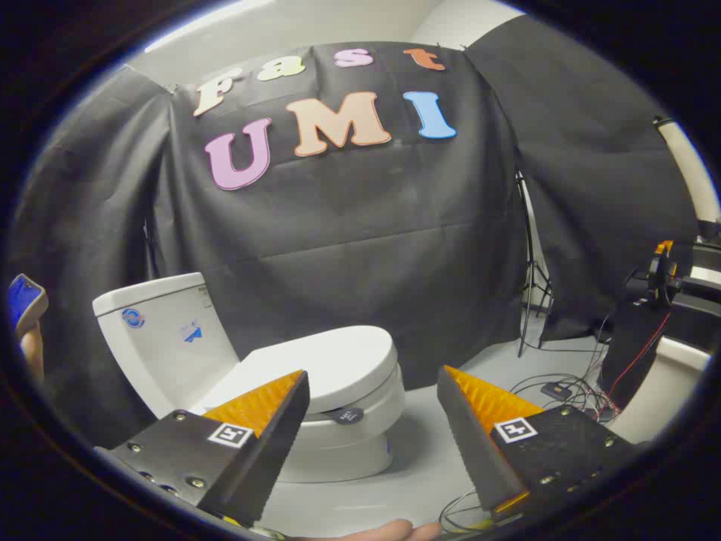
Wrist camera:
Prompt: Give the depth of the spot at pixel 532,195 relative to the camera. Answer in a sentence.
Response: The camera is 84.4 cm from the spot at pixel 532,195.

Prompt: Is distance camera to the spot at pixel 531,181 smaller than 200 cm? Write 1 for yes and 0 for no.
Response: 1

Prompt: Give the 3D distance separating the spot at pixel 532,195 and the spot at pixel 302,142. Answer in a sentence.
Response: They're about 99.7 cm apart.

